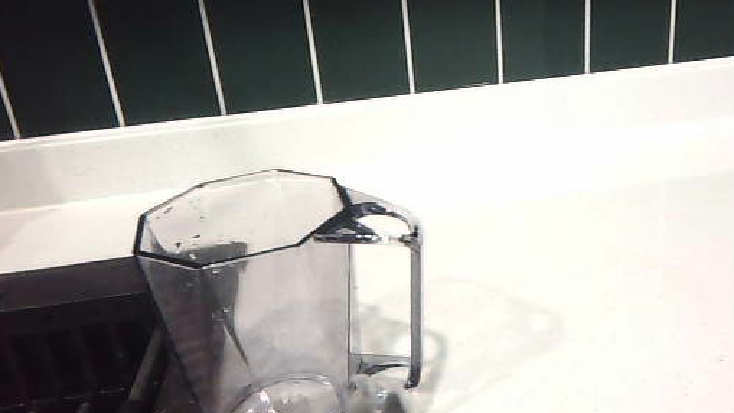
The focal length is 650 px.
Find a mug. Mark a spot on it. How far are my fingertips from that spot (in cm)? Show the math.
Where the fingertips would meet: at (378, 406), depth ≈ 9.6 cm
Mug: at (281, 311), depth ≈ 23.4 cm
Ahead = object depth - fingertip depth = 23.4 - 9.6 = 13.8 cm
Right of the fingertips ≈ -4.7 cm
Down from the fingertips ≈ 2.0 cm
Straight-line distance = sqrt(ahead^2 + right^2 + down^2) = sqrt(13.8^2 + (-4.7)^2 + 2.0^2) = 14.7 cm
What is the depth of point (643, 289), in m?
0.36
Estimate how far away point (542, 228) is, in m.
0.43
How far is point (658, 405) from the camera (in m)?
0.28
